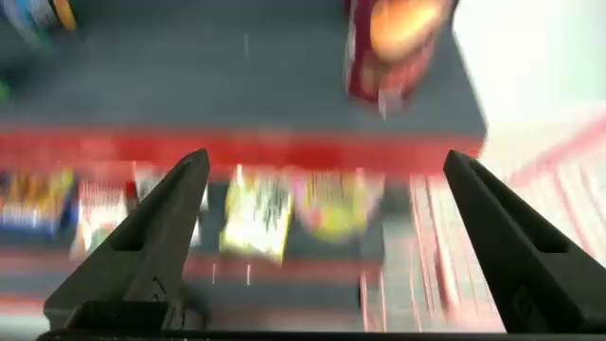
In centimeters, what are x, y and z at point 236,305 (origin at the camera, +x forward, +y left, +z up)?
(94.8, 19.9, -40.9)

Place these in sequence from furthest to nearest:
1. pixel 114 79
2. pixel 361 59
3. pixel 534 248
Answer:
pixel 114 79 → pixel 361 59 → pixel 534 248

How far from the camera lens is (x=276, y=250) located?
0.623m

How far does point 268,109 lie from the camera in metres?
0.277

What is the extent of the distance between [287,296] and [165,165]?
787mm

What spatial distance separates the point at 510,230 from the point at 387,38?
158mm

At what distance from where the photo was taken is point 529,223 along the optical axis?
0.086 m

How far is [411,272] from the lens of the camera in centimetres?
105.2

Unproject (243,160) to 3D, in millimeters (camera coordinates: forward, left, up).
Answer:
(271, 50, 9)

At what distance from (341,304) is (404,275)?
25.8 centimetres

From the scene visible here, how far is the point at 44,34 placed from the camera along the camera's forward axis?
322mm

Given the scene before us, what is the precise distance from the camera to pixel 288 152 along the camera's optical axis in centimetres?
26.5

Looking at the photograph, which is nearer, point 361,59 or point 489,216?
point 489,216

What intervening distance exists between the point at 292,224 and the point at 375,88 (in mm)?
461

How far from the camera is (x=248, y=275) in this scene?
641 mm

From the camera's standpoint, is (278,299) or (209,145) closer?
(209,145)

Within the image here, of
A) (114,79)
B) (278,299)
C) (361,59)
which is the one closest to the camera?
(361,59)

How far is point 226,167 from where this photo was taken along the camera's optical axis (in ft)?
0.903

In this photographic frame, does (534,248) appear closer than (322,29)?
Yes

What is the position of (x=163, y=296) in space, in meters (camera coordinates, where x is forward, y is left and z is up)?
(0.085, 0.038, -0.034)

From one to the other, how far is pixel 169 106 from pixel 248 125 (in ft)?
0.257

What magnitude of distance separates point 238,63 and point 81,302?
0.284 meters

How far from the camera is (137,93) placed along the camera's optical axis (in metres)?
0.294
